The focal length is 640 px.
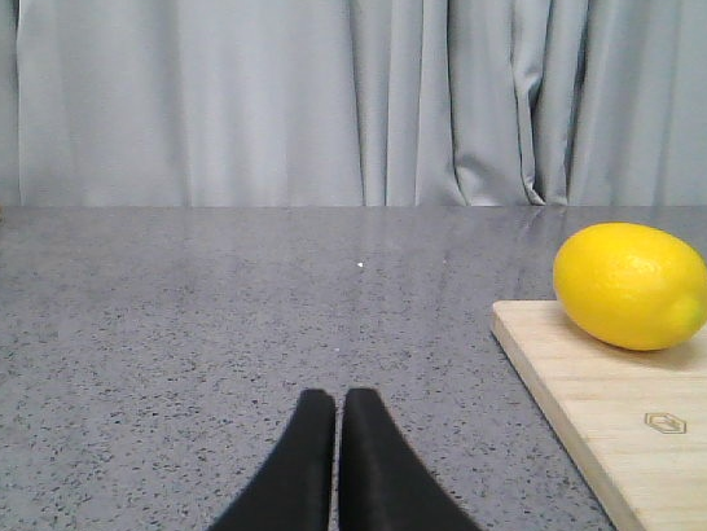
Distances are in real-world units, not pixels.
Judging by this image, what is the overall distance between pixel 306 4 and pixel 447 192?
0.818ft

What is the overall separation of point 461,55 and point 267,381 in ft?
1.509

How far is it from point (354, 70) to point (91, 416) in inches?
19.06

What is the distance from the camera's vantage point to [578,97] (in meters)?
0.694

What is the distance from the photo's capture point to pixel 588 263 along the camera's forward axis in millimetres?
337

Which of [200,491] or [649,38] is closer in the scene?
[200,491]

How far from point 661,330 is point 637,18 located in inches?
19.21

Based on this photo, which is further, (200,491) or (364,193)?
(364,193)

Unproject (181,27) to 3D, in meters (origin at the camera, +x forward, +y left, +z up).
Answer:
(0.651, 0.176, 0.244)

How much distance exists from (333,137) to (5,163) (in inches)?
13.77

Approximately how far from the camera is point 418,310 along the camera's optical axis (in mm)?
440

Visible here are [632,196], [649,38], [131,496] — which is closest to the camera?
[131,496]

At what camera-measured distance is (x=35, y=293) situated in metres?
0.458

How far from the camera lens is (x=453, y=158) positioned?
0.716 meters

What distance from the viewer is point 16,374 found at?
348 mm

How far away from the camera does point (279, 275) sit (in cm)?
50.2

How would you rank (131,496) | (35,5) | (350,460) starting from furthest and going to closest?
1. (35,5)
2. (131,496)
3. (350,460)

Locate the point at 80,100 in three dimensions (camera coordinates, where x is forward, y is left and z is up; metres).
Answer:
(0.654, 0.281, 0.170)

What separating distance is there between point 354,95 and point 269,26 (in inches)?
4.39

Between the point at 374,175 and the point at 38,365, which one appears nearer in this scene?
the point at 38,365

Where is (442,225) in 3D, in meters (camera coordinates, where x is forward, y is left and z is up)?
(0.644, -0.089, 0.040)

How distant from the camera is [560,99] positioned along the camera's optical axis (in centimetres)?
67.7

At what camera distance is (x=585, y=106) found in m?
0.694
